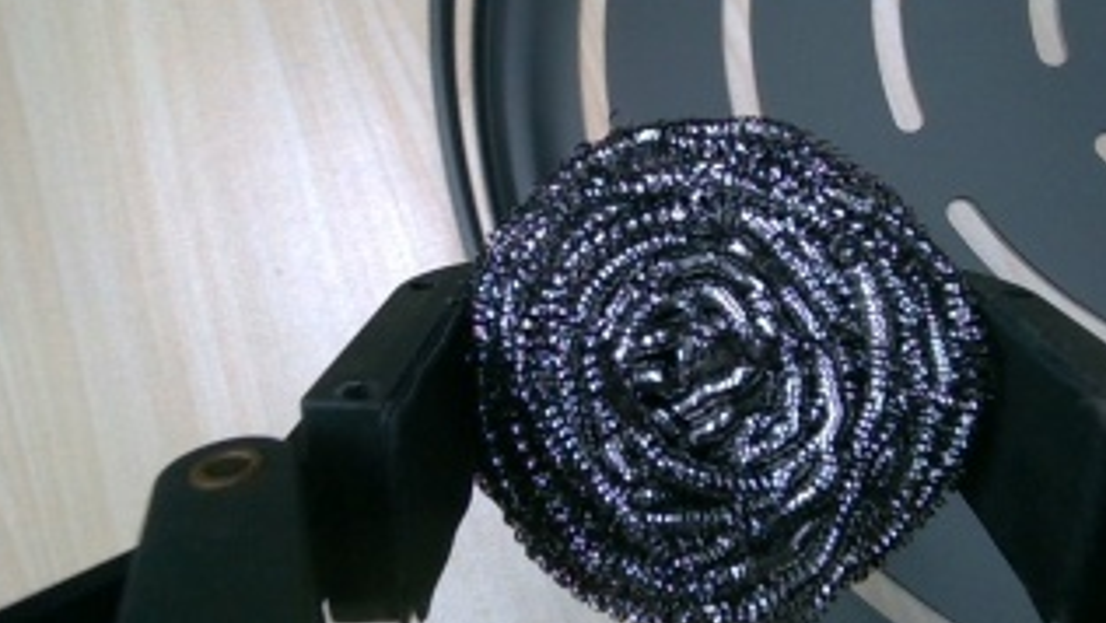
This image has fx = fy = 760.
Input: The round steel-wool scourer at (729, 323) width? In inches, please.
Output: about 2.1in
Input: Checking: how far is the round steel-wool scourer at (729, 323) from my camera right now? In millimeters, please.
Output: about 76mm
